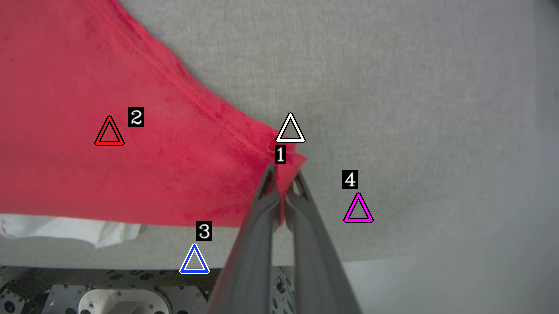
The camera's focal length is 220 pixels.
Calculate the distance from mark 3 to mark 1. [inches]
5.1 inches.

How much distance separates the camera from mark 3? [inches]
6.7 inches.

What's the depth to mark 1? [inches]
5.8 inches.

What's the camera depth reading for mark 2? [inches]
5.5 inches.

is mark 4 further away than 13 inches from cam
No.

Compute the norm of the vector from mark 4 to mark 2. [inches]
7.2 inches.

